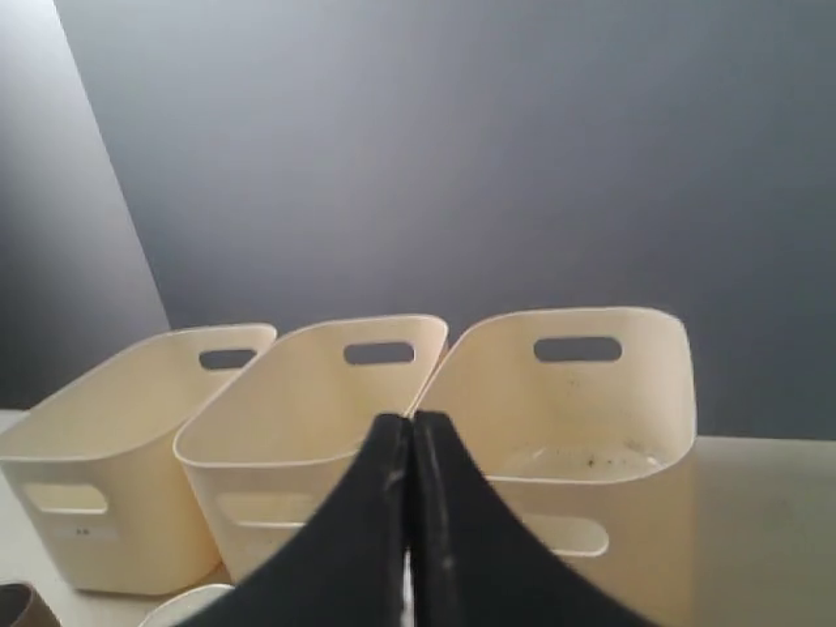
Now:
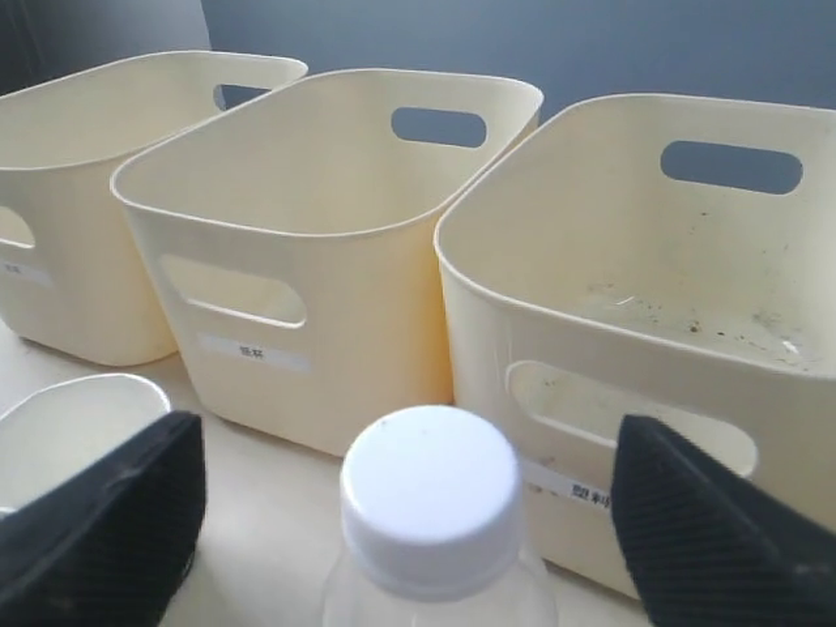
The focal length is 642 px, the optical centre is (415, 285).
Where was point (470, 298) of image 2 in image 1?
hidden
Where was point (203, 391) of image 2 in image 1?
hidden
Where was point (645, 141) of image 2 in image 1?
[521, 342]
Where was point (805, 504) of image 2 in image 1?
[641, 558]
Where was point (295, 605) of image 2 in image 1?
out of view
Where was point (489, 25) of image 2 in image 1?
[397, 260]
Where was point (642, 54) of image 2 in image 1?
[512, 264]
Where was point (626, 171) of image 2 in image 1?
[514, 364]
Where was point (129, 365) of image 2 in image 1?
[181, 588]
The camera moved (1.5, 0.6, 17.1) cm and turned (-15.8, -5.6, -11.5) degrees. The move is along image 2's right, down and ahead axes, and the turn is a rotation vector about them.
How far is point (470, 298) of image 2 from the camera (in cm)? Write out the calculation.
Same point in image 1: hidden, so can't triangulate
Depth by eye ≈ 22.9 cm
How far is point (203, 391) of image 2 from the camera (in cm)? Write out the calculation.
Same point in image 1: hidden, so can't triangulate
Depth by eye ≈ 35.2 cm
